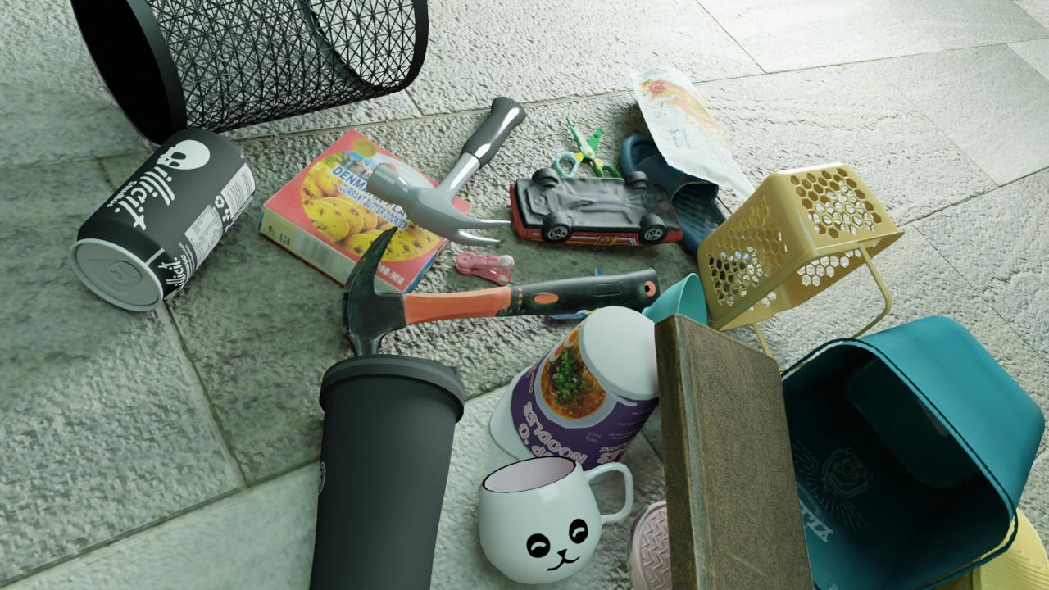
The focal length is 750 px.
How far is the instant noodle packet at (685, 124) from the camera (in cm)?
93.3
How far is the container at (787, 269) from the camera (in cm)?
75.7
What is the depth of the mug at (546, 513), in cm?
55.6
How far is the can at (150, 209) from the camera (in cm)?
59.5
